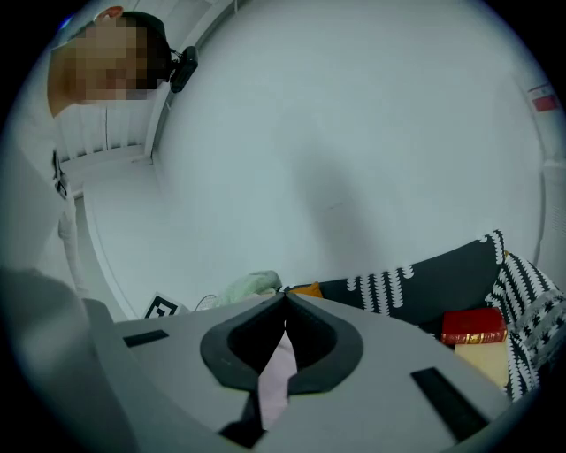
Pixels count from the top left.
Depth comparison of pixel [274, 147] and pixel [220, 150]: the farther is pixel [220, 150].
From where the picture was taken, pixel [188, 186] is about 110.3 centimetres away.
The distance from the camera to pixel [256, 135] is 62.0 centimetres.
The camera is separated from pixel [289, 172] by 60.6 centimetres.
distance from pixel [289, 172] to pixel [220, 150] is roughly 53.7 centimetres
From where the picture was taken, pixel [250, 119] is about 60.4 centimetres away.
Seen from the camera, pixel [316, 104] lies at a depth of 44.0 centimetres.
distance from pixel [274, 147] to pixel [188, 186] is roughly 100.9 centimetres
